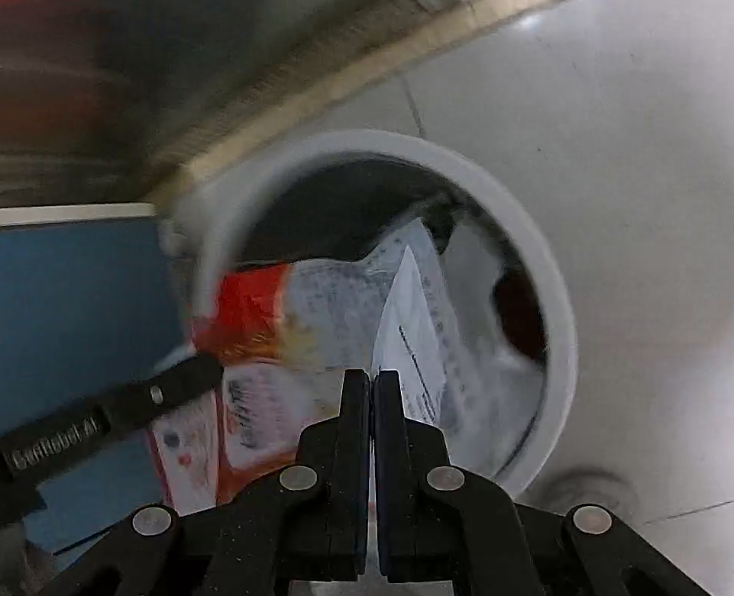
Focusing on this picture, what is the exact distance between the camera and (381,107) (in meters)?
0.519

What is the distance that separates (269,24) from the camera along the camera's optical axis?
435 mm

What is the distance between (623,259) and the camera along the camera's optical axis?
419mm

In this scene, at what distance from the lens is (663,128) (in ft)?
1.234

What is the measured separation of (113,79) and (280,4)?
0.669ft

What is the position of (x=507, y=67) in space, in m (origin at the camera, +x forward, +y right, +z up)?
(0.441, 0.149, 0.242)

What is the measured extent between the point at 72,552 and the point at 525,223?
19.92 inches

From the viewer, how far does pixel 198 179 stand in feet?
2.188

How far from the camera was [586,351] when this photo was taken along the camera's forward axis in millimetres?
450

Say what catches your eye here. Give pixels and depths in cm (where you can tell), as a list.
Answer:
- bin (554, 324): 20.2 cm
- white printed wrapper (409, 332)
- red bag (251, 340)

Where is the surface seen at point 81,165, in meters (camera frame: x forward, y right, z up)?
(0.601, -0.435, 0.193)

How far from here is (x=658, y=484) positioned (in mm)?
424

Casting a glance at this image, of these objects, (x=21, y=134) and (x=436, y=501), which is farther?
(x=21, y=134)

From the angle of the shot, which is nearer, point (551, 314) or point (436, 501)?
point (436, 501)

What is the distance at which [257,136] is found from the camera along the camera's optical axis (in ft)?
1.983

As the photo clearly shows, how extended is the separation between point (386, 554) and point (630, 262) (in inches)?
17.30

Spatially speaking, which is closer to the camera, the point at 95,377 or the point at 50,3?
the point at 50,3

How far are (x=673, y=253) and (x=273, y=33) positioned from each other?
482 mm
